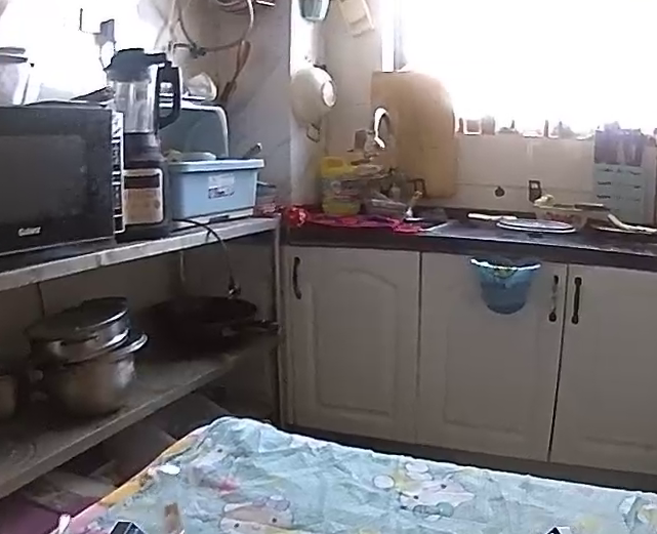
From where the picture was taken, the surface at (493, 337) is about 1.71 meters away.
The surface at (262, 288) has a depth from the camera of 1.92 meters.
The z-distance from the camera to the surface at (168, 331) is 1.79 meters.
